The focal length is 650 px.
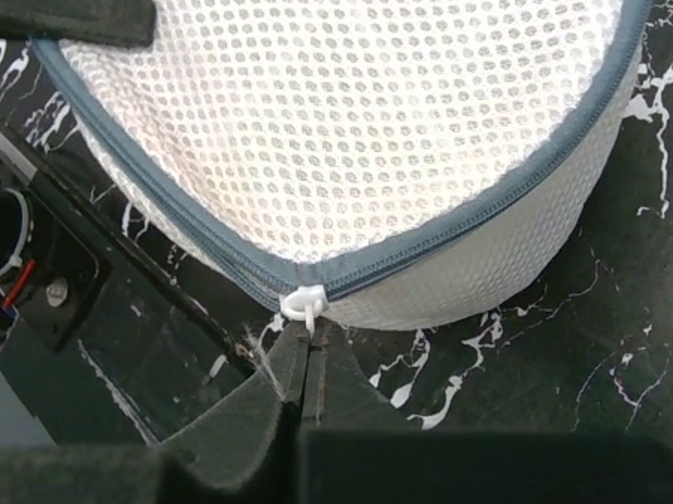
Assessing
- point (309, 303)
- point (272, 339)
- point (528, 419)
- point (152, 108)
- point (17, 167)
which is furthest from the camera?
point (17, 167)

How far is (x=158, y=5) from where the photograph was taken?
173 mm

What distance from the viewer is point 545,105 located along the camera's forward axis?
146mm

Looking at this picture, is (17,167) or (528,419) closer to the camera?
(528,419)

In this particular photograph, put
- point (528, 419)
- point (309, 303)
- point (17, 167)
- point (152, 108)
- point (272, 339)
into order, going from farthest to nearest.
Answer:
point (17, 167)
point (272, 339)
point (528, 419)
point (152, 108)
point (309, 303)

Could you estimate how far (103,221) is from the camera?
0.428 meters

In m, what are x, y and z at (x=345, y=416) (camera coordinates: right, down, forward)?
(0.001, 0.022, 0.087)

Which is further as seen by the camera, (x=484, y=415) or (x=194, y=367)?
(x=194, y=367)

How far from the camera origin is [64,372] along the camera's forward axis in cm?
41.2

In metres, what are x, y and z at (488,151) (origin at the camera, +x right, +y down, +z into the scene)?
(0.035, -0.023, 0.147)

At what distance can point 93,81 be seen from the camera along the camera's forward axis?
0.556ft

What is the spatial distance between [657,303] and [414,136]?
144mm

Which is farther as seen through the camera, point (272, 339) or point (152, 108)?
point (272, 339)

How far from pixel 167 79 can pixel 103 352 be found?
0.272 m

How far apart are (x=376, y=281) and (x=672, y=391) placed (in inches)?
5.84

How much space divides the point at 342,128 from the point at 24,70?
452mm

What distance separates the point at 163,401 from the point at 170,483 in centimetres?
34.4

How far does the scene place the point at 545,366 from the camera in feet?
0.843

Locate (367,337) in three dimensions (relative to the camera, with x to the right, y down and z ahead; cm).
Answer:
(1.5, 4.0, 30.2)

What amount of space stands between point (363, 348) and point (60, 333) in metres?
0.223

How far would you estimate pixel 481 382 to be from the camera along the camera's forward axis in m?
0.269

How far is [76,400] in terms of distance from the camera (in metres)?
0.399

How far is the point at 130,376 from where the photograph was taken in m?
0.382
